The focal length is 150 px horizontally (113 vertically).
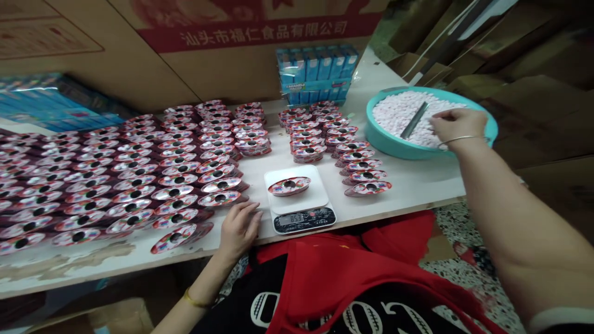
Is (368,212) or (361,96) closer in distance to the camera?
(368,212)

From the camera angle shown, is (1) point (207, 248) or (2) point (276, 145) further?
(2) point (276, 145)

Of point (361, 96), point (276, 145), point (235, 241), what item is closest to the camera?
point (235, 241)

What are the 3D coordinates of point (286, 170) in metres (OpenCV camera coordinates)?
(-0.023, 0.013, 0.385)

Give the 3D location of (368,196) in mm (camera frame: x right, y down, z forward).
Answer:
(195, 102, 383)

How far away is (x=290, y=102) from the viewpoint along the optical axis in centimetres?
50.0

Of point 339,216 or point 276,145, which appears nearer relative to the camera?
point 339,216

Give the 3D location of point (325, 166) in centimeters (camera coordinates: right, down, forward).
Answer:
(8.8, 0.0, 42.4)

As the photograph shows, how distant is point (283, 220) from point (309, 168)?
177mm

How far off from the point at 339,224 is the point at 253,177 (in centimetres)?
27.4

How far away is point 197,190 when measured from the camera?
1.165ft

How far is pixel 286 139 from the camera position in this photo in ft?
1.563

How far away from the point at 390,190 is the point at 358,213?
0.128m

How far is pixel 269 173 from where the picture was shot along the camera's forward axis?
38.4 centimetres

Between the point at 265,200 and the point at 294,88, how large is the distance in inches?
17.16

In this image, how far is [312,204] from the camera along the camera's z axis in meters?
0.337

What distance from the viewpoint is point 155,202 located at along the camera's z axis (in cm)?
33.2

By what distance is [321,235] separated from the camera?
1.120 feet

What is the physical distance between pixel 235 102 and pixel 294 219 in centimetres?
57.0

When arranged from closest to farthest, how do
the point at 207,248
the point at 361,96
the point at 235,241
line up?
the point at 235,241 → the point at 207,248 → the point at 361,96

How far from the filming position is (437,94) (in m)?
0.433

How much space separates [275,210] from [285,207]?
0.084 feet

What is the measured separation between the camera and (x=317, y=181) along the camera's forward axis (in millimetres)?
359
